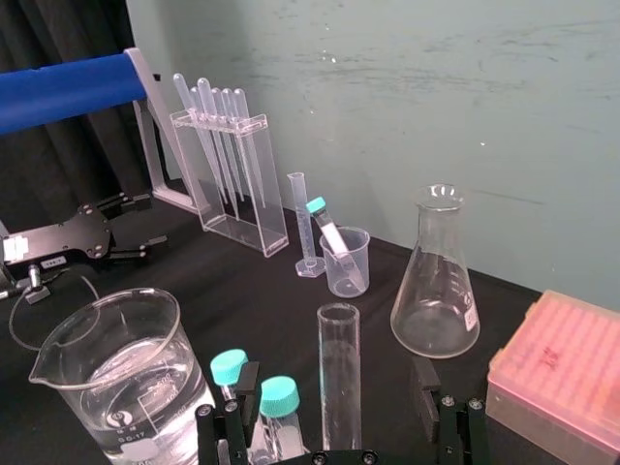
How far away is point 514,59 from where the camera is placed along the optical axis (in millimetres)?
570

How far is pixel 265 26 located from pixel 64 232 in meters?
0.709

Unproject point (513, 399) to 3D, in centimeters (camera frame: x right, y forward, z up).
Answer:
(14.6, 27.5, -11.7)

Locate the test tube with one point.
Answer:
(339, 363)

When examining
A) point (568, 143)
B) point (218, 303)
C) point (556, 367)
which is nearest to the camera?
point (556, 367)

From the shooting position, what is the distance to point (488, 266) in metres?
0.764

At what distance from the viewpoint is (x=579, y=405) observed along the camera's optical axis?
249mm

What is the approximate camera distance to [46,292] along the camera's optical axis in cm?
53.2

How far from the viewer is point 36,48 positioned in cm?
88.2

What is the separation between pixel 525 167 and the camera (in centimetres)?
62.9

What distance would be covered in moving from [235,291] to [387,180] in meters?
0.484

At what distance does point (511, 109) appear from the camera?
60.3 centimetres

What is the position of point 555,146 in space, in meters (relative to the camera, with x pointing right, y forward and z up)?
(0.373, 0.583, 0.142)

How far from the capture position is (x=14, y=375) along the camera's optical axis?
1.347 ft

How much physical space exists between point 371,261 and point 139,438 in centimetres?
33.6

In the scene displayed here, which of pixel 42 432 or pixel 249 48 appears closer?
pixel 42 432

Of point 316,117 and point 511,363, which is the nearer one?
point 511,363

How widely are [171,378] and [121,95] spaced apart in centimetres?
50.1
